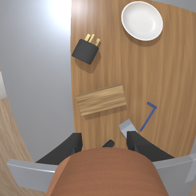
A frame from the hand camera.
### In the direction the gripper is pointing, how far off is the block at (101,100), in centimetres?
about 15.2 centimetres

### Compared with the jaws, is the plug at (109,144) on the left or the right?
right

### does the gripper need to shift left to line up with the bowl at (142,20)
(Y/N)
N

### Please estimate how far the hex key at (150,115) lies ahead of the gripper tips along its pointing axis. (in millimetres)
about 176 millimetres

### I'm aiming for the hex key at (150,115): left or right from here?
right

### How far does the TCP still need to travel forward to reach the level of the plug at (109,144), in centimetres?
about 16.6 centimetres

